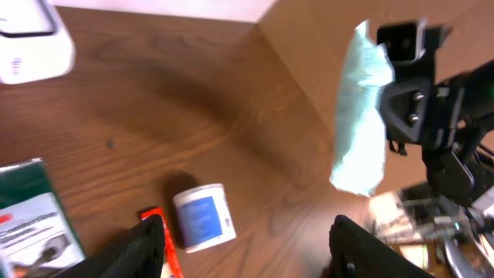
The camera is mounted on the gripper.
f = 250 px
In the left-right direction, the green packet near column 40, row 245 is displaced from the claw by 0.22 m to the left.
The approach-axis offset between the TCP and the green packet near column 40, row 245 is 0.12 m.
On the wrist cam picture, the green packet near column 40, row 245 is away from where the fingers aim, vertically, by 0.15 m down.
